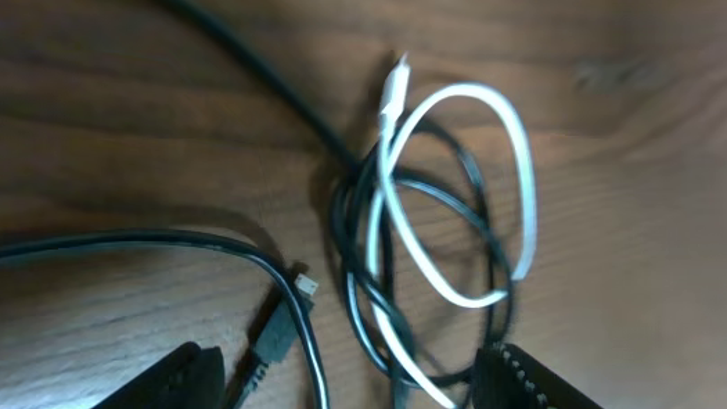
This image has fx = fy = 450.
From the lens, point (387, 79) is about 157 mm away.
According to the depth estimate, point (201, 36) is 123 mm from the camera.
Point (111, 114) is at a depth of 112 mm.
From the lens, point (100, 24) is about 109 mm away.
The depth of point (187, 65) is 121 mm.
